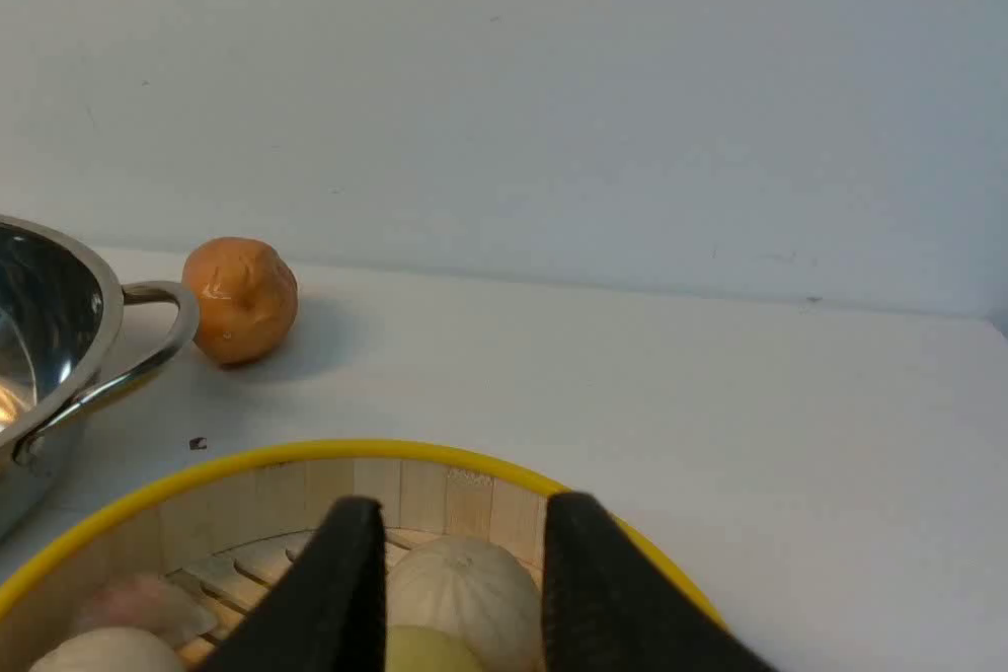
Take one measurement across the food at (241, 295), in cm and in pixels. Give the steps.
Actual size ≈ 6.7 cm
Edge pixels: (231, 238), (254, 359)
Size in the image = √((254 − 231)² + (359 − 238)²) = 123 px
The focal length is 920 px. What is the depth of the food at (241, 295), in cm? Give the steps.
Distance from the camera = focal length × actual size ÷ size in the image = 920 × 6.7 ÷ 123 = 50.1 cm
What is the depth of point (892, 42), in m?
0.511
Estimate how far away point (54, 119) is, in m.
0.601
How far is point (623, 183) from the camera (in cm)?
57.3
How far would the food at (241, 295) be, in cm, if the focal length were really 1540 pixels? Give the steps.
Distance from the camera = focal length × actual size ÷ size in the image = 1540 × 6.7 ÷ 123 = 83.9 cm
